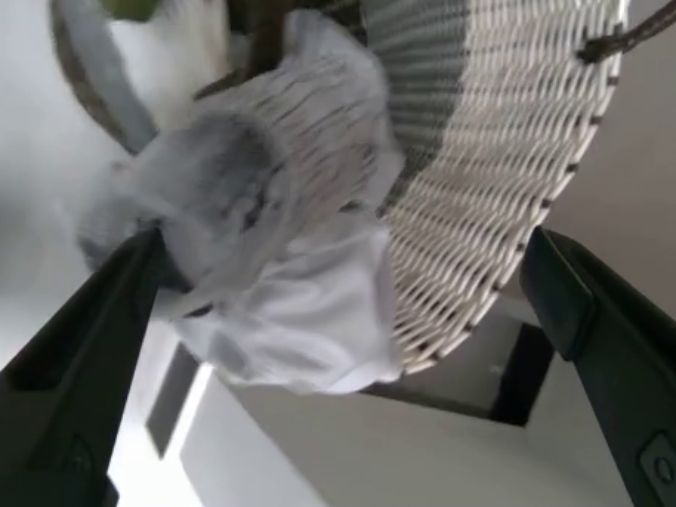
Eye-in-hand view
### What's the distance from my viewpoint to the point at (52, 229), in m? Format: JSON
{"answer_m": 0.556}

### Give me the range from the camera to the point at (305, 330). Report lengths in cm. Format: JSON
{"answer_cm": 24.7}

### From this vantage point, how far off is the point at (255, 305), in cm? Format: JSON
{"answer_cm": 24.2}

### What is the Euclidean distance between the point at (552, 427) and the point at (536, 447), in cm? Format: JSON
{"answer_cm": 7.5}

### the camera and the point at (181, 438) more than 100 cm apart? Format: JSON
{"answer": false}

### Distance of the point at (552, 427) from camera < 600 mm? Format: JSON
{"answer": false}

